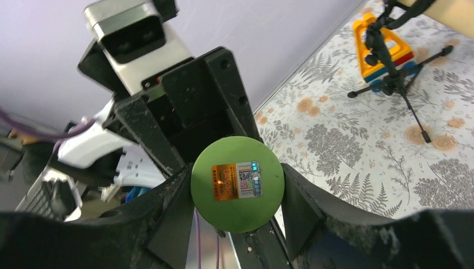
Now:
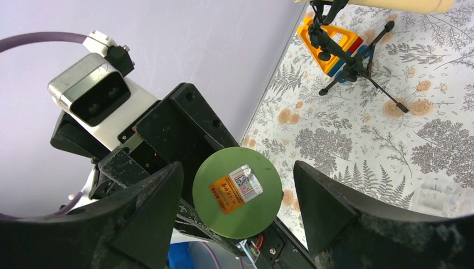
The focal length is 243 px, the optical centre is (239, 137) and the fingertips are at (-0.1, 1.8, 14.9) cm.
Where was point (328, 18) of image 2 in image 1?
[395, 23]
